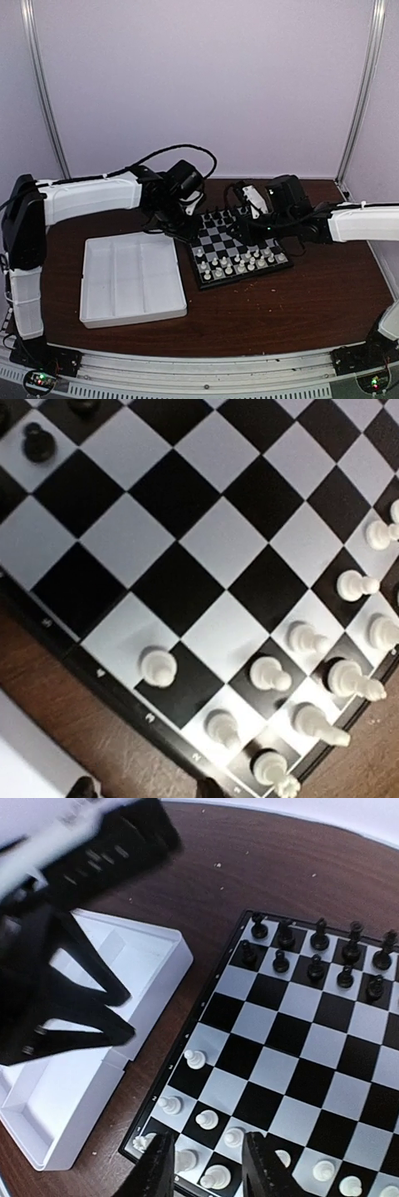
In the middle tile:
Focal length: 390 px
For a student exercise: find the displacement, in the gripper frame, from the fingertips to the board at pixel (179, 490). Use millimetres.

right 14 mm; up 58 mm; forward 117 mm

